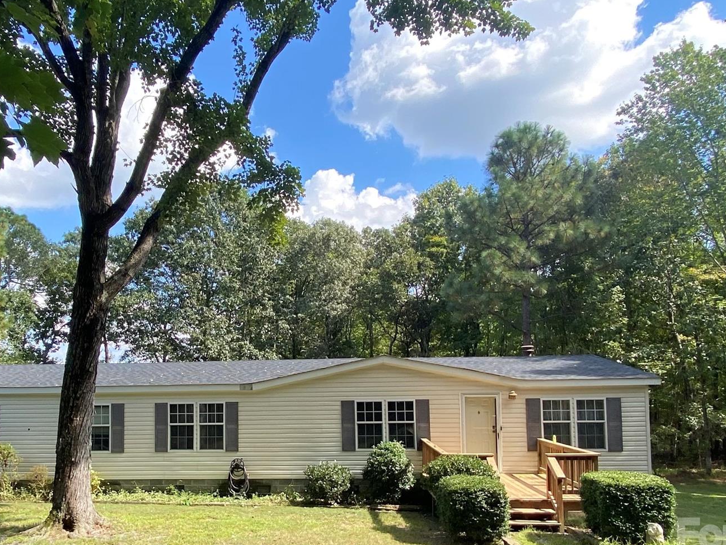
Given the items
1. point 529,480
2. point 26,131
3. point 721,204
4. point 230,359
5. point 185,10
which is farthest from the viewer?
point 230,359

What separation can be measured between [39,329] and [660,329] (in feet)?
84.0

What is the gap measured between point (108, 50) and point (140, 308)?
1910 centimetres

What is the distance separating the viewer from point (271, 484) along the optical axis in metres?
13.2

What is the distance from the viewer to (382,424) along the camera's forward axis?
522 inches

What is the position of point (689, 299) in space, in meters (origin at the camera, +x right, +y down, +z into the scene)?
(9.81, 0.85, 19.69)

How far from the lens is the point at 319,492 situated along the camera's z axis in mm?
11794

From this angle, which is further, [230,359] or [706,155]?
[230,359]

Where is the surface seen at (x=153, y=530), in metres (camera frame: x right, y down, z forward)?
(-3.26, 4.01, 8.93)

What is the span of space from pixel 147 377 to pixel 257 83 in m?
7.78

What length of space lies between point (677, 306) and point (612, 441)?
26.7ft

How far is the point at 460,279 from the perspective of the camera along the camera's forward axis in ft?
77.0

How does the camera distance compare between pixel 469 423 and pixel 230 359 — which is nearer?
pixel 469 423

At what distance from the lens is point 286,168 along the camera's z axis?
9.79 m

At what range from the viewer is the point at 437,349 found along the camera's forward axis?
30237 mm

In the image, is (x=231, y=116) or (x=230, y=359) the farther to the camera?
(x=230, y=359)

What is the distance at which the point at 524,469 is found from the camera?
44.0 feet

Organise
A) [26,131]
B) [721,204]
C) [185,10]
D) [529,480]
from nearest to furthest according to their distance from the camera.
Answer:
[26,131] → [185,10] → [529,480] → [721,204]

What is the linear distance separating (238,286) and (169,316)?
3.24 meters

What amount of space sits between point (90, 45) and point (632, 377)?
481 inches

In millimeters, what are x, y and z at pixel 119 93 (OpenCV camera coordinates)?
(-4054, -2971, 9576)

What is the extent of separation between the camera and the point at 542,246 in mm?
21640

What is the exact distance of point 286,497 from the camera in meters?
12.4
